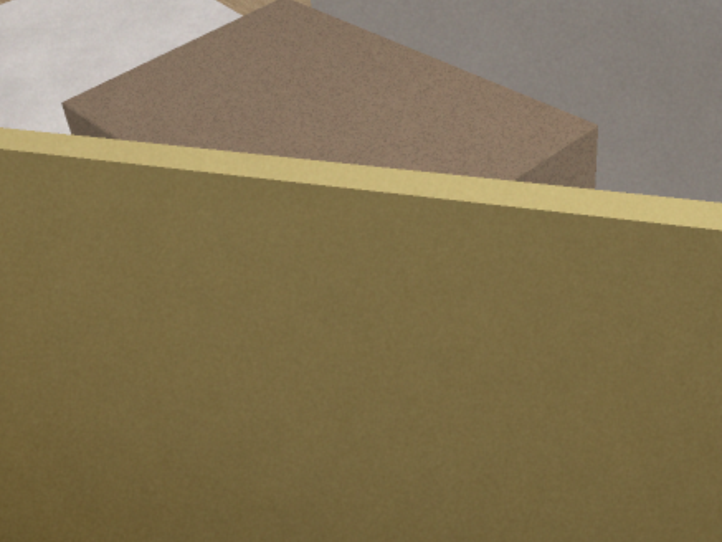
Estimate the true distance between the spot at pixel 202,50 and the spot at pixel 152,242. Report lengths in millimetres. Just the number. 342
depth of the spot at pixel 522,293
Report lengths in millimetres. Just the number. 217
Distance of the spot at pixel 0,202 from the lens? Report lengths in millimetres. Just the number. 254
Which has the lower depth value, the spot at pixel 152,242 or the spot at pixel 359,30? spot at pixel 152,242
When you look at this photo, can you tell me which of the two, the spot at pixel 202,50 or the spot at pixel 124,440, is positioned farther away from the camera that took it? spot at pixel 202,50
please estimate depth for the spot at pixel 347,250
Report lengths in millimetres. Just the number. 226
